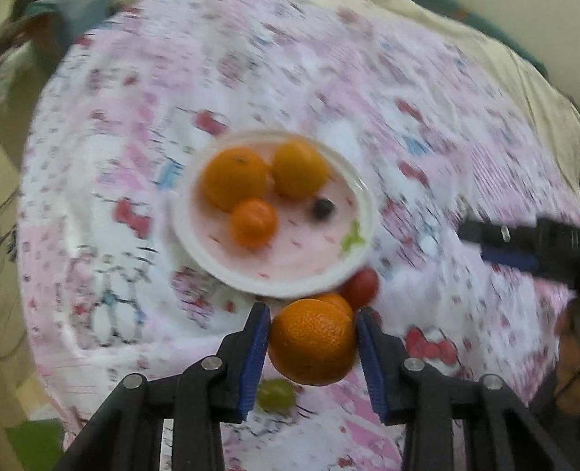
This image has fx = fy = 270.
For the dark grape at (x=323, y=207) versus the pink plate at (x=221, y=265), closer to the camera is the pink plate.
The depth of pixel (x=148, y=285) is 0.198 metres.
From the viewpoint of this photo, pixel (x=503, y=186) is 0.343 metres away.
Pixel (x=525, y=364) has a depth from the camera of 0.206 metres.
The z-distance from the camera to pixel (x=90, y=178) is 0.219 metres.
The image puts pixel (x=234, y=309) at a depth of 0.219 metres.
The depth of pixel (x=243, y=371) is 0.076 metres.
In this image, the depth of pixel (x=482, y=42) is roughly 0.623 metres.
